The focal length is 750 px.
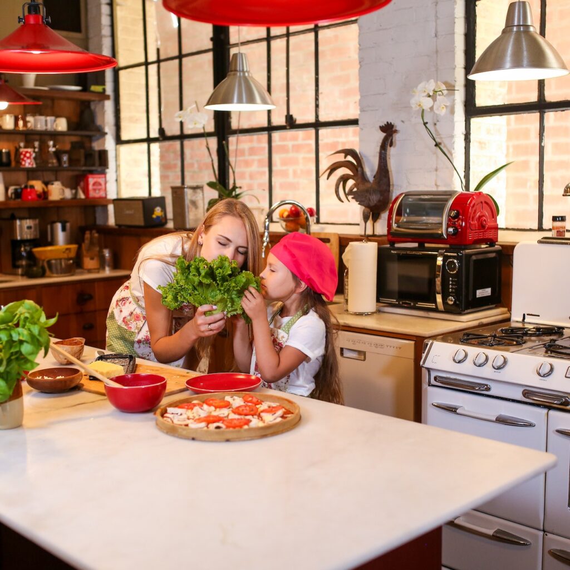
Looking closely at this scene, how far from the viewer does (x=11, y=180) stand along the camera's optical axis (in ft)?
18.4

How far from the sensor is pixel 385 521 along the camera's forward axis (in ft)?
4.13

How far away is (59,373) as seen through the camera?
2242 millimetres

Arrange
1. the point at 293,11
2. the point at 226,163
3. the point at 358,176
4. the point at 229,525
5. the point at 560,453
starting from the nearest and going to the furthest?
the point at 229,525 → the point at 293,11 → the point at 560,453 → the point at 358,176 → the point at 226,163

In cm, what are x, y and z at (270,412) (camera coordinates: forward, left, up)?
(180, 4, -31)

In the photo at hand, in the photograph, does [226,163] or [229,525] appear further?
[226,163]

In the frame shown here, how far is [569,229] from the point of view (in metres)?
3.52

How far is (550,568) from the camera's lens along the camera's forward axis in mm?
2443

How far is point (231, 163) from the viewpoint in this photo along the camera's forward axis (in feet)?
17.1

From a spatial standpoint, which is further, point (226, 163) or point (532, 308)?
point (226, 163)

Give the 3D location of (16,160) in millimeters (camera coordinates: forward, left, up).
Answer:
(5496, 1954, 907)

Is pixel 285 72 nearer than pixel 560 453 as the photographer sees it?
No

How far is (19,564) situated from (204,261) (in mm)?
986

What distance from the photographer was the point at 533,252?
317cm

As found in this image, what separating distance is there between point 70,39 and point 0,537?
15.3 feet

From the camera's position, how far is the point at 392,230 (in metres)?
3.55

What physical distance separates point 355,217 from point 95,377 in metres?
2.45

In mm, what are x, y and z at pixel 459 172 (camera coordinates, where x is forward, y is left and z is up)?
(3766, -872, 563)

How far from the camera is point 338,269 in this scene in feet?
13.8

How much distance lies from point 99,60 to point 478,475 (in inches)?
59.9

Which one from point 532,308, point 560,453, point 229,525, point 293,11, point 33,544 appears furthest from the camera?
point 532,308

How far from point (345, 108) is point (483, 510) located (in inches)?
101

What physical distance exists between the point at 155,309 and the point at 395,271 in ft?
4.50
